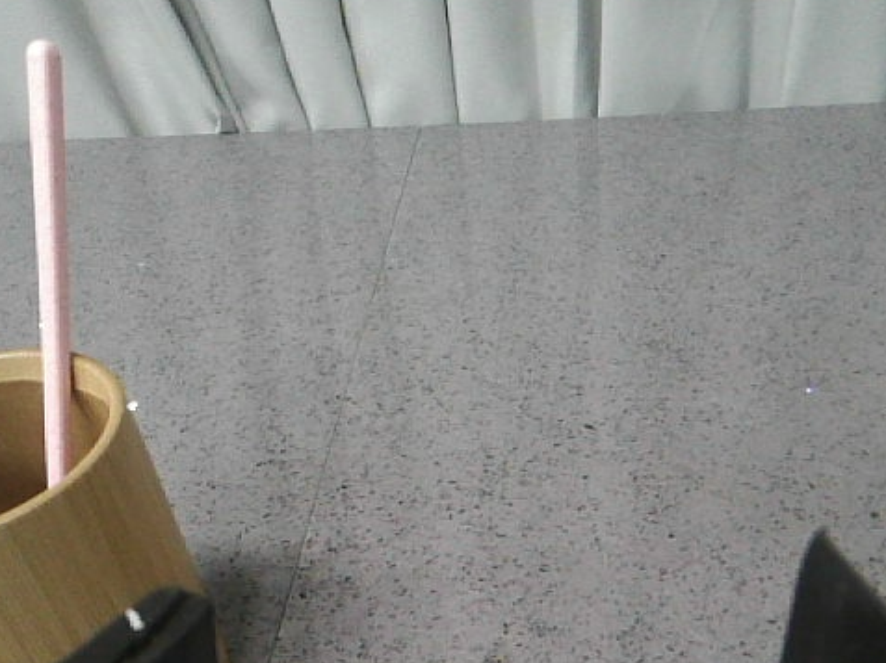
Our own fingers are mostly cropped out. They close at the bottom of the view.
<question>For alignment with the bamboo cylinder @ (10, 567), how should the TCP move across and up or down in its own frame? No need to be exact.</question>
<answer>Move the gripper 0.12 m to the left and 0.05 m down.</answer>
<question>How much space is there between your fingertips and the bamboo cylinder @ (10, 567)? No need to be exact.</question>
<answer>Around 0.17 m, I'd say.</answer>
